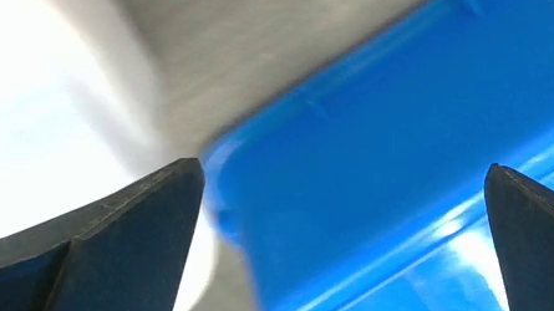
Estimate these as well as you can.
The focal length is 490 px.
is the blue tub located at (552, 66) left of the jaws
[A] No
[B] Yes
A

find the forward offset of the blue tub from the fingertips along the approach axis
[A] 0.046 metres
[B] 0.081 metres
B

